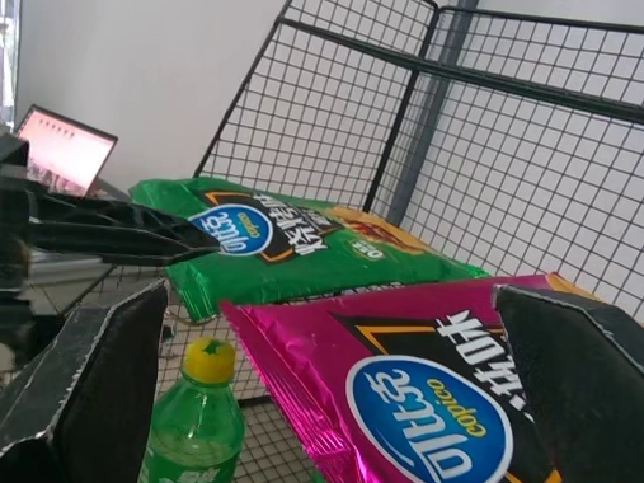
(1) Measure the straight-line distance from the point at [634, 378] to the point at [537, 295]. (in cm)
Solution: 2.5 cm
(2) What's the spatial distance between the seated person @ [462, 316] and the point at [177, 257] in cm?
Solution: Not visible
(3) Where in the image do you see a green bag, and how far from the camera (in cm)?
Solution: [300, 256], 25.9 cm
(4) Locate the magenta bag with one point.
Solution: [427, 408]
